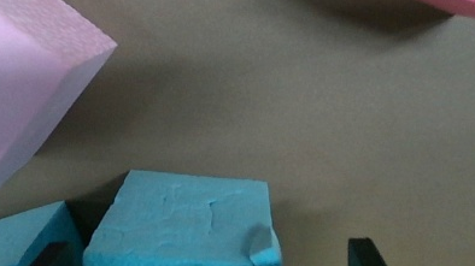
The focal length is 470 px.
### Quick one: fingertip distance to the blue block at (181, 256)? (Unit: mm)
24 millimetres away.

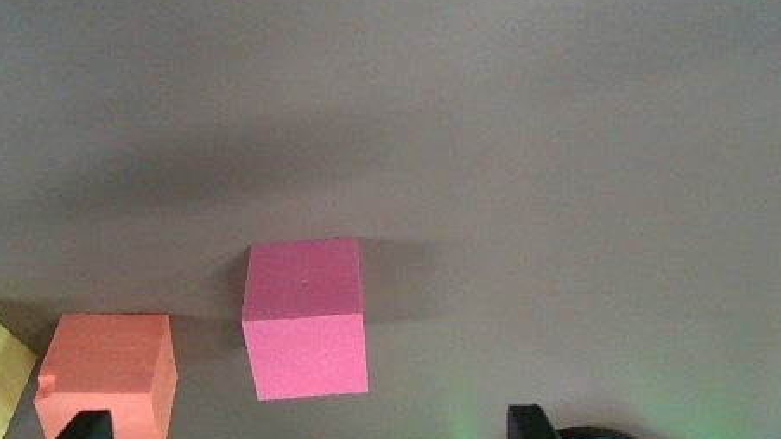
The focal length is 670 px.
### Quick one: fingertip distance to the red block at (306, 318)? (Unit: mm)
164 millimetres away.

